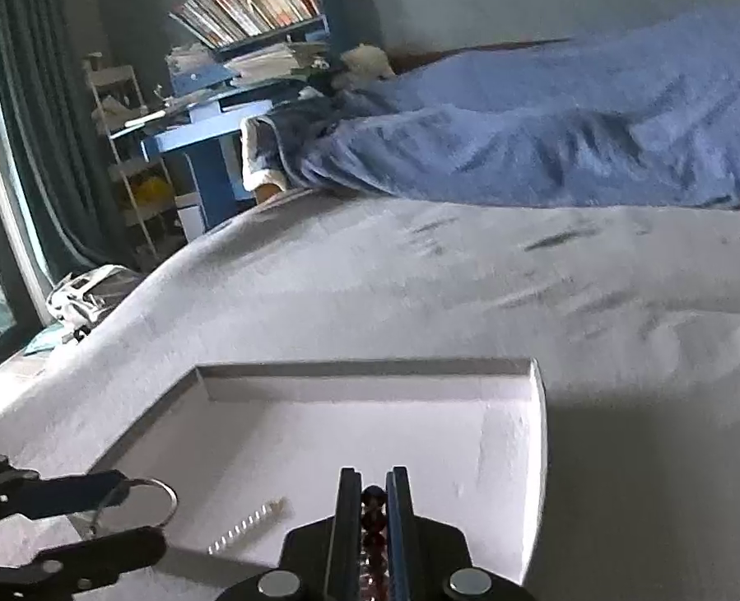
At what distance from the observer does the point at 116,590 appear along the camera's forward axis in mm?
246

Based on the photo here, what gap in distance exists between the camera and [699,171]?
0.763m

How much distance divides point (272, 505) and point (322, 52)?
155.3 centimetres

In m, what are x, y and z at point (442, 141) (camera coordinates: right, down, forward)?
(0.154, -0.346, 1.052)

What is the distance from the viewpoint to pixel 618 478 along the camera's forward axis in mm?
263

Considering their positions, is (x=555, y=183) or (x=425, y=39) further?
(x=425, y=39)

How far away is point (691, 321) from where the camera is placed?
41.0 centimetres

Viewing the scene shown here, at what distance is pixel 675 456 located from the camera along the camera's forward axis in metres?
0.265

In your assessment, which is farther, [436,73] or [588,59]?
[436,73]

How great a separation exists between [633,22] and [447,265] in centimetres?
142.5

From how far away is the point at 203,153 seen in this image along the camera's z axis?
2.024 meters

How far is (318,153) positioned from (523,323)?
0.810 m

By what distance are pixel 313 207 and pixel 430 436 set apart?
826 millimetres

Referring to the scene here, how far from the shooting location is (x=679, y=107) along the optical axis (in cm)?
81.7

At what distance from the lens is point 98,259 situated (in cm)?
193.5

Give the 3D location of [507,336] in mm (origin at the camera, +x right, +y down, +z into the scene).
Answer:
(126, 31, 454)

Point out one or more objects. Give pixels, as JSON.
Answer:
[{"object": "dark beaded bracelet", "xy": [372, 598]}, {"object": "bangle", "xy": [143, 503]}, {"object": "small pale chain", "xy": [246, 524]}]

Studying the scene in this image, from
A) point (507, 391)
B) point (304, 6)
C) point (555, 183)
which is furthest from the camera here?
point (304, 6)
